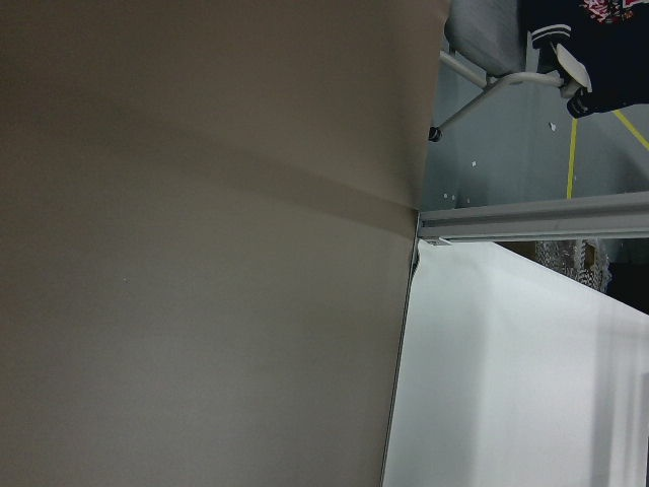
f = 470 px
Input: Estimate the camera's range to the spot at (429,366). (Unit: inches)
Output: 20.7
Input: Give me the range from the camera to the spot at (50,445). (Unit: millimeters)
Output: 290
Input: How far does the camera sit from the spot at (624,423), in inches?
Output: 34.8
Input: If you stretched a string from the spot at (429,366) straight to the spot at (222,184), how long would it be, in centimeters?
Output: 31.2
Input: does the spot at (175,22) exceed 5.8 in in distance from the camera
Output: Yes.
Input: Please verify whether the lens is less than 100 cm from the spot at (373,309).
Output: Yes.
